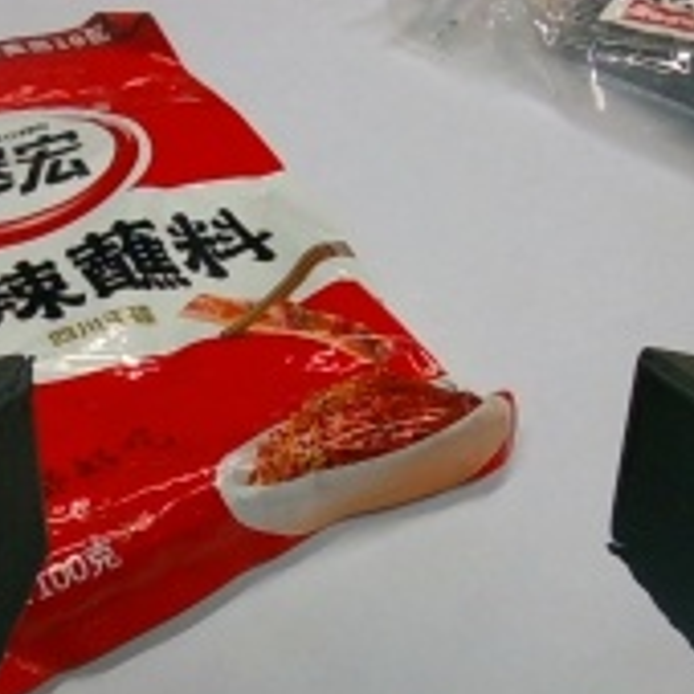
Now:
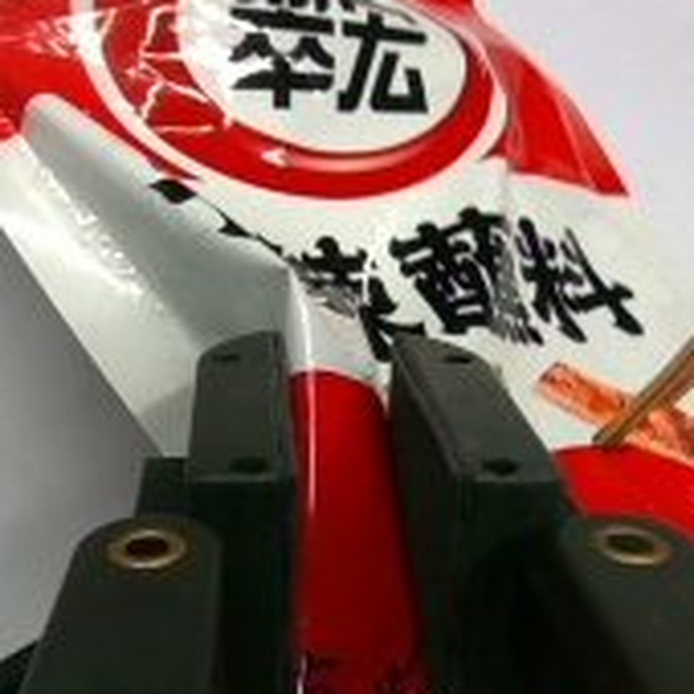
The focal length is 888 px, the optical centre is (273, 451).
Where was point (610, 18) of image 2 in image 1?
[363, 80]
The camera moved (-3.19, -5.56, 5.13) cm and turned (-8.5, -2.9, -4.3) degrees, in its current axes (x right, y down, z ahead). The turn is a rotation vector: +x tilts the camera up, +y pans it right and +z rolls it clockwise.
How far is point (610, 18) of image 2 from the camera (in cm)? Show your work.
Match in image 1: (363, 80)
Lens distortion: small
With the camera's turn undone = (363, 80) rotated by (8.5, 2.9, 4.3) degrees = (453, -79)
Parallax in x = 453 - 610 = -157 px
Pixels from centre = 453 - 273 = 180 px
Depth = (focal length * move right - pixels from centre * move ahead) / parallax = (888 * (-3.19) - 180 * 5.13) / (-157) = (-2832.72 - 923.4) / (-157) = -3756.12 / (-157) = 23.9 cm
